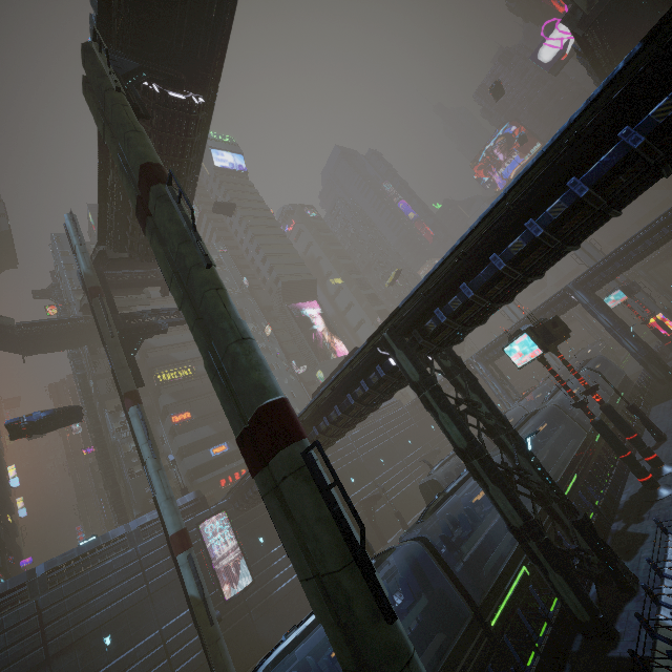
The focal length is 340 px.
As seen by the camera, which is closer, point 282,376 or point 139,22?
point 139,22

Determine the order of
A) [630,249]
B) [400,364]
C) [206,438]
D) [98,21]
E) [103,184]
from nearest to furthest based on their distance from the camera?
[400,364] → [98,21] → [103,184] → [630,249] → [206,438]

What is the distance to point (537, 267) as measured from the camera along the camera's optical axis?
10.5m

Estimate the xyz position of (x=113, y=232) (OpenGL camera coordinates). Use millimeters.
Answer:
(-15222, 7089, -23031)

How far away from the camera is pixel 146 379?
156 feet

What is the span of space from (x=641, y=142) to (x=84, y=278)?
103 ft

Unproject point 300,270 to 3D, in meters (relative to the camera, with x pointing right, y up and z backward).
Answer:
(-7.57, 14.12, -72.31)

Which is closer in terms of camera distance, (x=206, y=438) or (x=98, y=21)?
(x=98, y=21)

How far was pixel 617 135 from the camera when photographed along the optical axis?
8055 millimetres

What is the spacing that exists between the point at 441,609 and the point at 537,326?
536 inches

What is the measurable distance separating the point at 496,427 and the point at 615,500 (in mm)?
8828

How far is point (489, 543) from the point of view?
16000 mm

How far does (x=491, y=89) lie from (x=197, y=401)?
207 feet

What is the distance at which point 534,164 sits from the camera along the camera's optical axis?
9070 mm

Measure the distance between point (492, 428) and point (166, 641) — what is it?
28511mm

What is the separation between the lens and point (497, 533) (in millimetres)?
16188

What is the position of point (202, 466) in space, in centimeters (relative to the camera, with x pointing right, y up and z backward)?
(-1667, -1628, -4184)

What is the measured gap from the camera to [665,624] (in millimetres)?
8844

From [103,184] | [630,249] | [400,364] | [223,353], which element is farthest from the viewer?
[630,249]

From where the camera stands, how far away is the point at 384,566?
2950cm

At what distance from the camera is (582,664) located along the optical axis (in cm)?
1002

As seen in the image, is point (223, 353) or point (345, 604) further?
point (223, 353)

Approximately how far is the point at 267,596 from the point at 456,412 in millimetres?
27667
